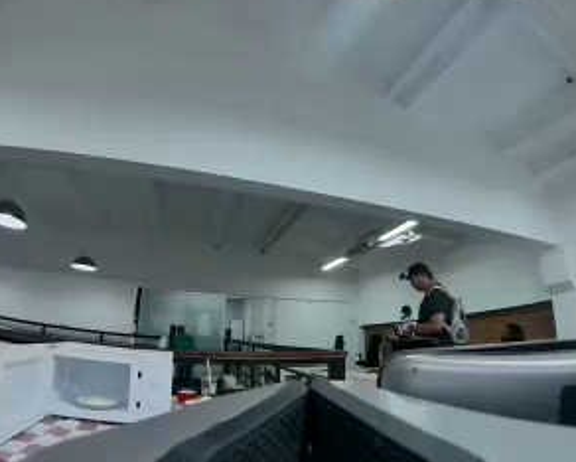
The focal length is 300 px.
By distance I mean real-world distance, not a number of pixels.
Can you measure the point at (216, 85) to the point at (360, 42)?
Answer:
About 139.8 centimeters
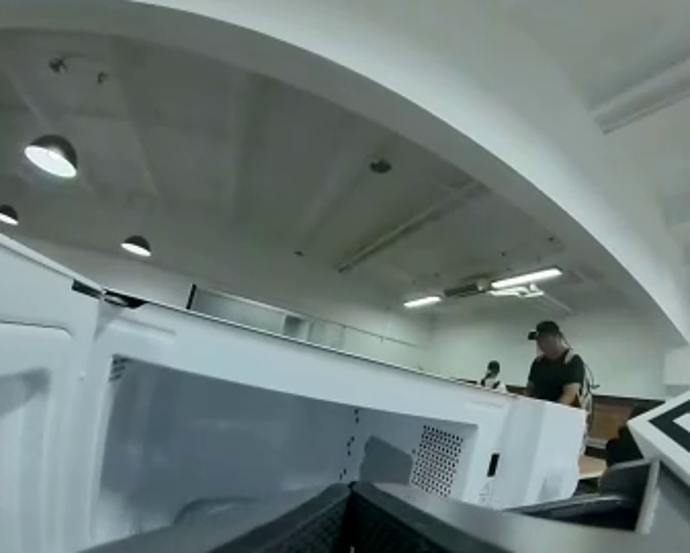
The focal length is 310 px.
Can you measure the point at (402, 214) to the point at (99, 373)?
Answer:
About 444.6 centimeters
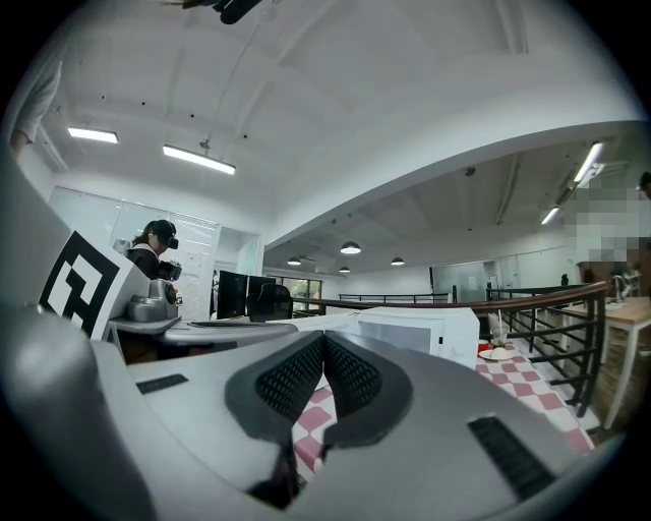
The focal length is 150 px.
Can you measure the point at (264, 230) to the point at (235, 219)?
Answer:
About 75.1 centimeters
